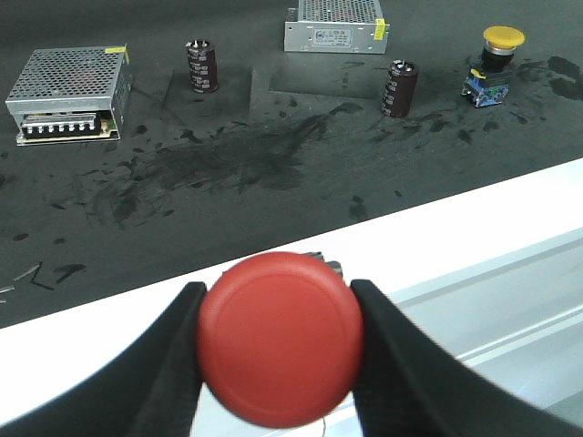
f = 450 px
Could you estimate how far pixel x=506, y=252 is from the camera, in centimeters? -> about 33.4 cm
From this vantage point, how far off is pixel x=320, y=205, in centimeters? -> about 38.5 cm
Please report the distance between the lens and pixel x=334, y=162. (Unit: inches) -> about 16.8 in
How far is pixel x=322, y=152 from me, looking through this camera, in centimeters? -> about 43.8 cm
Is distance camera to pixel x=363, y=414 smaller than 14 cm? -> yes
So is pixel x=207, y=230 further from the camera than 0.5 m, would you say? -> no
